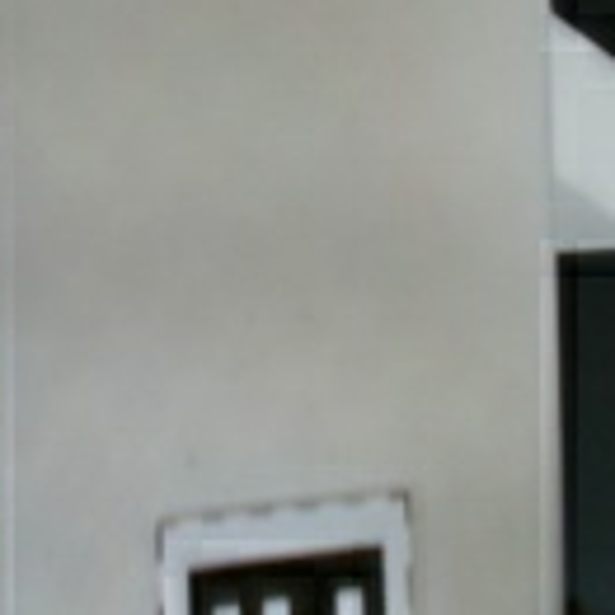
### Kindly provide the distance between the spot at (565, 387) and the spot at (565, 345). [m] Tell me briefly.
About 0.008 m, straight-line.

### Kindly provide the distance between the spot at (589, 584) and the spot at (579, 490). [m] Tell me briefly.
About 0.018 m, straight-line.

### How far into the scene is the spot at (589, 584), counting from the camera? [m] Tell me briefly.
0.260 m or so.

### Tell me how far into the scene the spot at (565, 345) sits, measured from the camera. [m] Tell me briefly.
Depth: 0.255 m.

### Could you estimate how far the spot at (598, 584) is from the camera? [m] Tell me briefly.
The depth is 0.260 m.

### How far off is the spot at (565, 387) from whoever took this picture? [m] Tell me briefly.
The camera is 0.255 m from the spot at (565, 387).

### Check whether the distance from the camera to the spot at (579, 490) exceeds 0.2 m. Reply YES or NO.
YES

